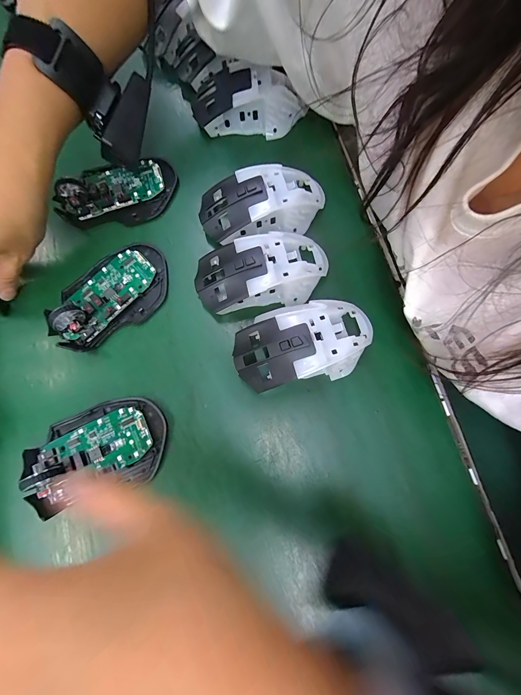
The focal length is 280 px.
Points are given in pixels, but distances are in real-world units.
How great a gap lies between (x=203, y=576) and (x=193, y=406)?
0.146 metres

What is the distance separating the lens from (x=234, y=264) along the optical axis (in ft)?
0.748

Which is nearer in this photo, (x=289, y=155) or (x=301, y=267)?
(x=301, y=267)

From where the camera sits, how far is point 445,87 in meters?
0.139

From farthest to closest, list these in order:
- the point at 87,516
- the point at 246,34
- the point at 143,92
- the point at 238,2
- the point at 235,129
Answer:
the point at 235,129 → the point at 143,92 → the point at 246,34 → the point at 238,2 → the point at 87,516

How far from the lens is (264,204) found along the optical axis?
0.788ft

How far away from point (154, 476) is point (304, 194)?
26.9 centimetres

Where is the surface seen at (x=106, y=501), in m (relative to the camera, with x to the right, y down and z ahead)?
(-0.064, 0.064, 0.118)

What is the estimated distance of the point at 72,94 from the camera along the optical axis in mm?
215

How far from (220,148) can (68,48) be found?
0.449ft

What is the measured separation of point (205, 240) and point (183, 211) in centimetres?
3.8

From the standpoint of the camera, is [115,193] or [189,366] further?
[115,193]

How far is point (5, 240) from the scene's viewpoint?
219mm

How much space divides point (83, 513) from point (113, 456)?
12.5cm

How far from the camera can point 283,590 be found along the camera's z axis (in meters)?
0.208

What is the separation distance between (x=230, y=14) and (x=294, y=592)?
0.423m

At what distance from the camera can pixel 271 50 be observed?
0.243 m

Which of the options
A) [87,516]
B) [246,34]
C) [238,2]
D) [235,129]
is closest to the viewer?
[87,516]

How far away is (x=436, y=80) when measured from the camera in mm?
138

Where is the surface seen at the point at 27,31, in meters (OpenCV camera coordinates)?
(-0.155, -0.210, 0.190)

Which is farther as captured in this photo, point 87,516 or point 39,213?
point 39,213

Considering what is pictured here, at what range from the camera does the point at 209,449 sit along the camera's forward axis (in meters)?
0.234

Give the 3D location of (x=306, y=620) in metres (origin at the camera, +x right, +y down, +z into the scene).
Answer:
(0.032, 0.193, 0.201)
